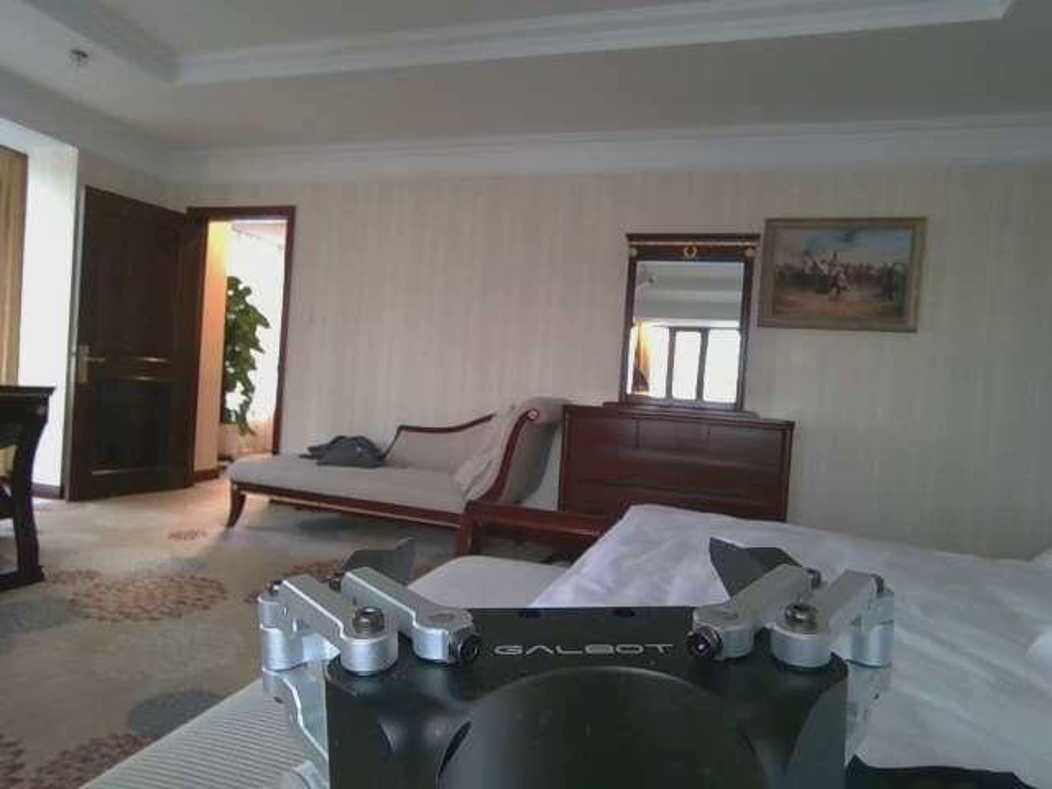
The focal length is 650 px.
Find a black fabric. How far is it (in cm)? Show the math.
Pixel: (355, 451)
Endpoints: (322, 452), (378, 452)
Apparent span = 378 − 322 = 56 px
Actual span ≈ 33.2 cm
Depth = focal length × actual span / apparent span = 650 × 33.2 / 56 = 385.4 cm
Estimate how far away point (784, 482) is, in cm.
307.0
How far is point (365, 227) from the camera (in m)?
4.169
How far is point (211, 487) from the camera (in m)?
4.619
